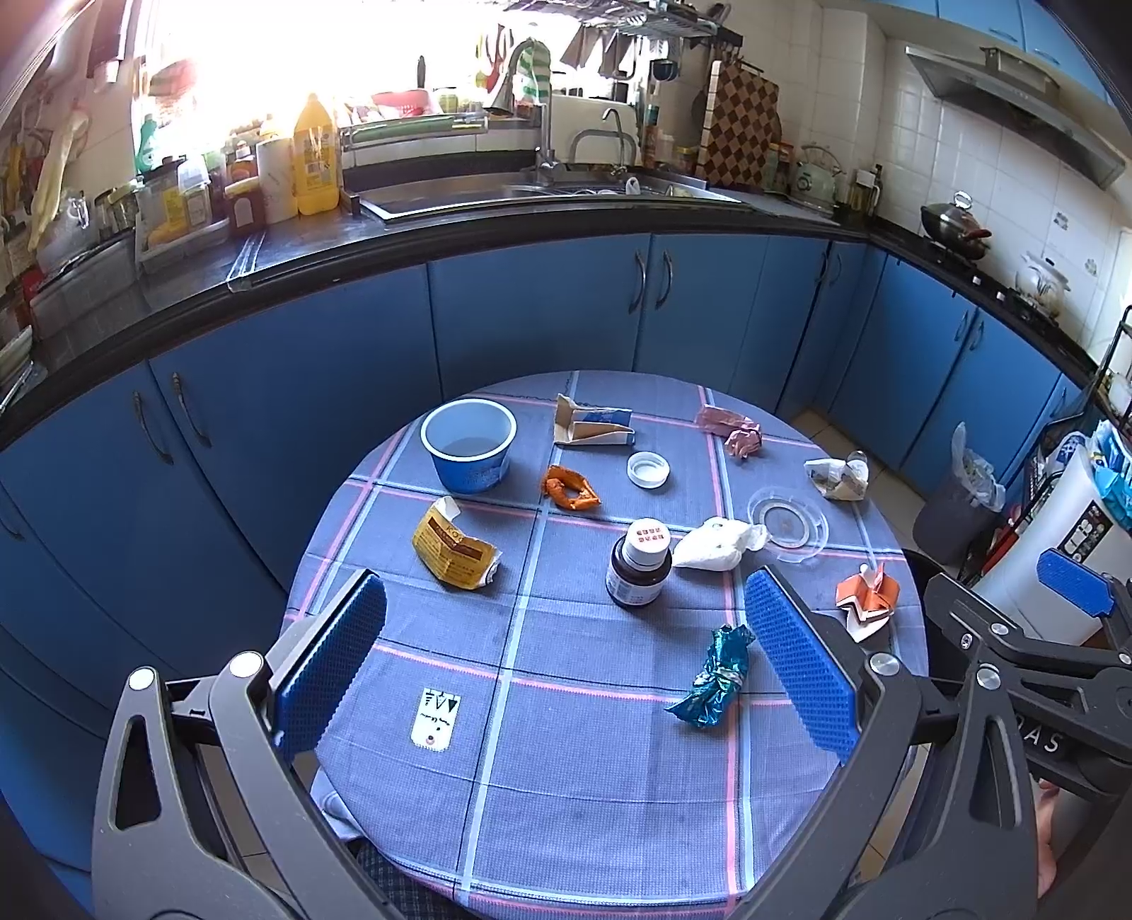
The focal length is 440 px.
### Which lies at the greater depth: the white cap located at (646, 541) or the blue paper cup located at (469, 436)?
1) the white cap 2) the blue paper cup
2)

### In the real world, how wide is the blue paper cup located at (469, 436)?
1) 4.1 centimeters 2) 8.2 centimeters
2)

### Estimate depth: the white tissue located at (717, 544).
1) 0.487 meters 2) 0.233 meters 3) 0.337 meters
3)

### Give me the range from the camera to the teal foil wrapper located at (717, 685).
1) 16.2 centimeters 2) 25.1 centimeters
2)

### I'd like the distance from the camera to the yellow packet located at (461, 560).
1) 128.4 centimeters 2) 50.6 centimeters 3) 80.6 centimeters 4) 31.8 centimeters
4)

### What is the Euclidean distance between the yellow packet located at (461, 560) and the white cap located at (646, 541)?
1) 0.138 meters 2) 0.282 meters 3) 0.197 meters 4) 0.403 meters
1)

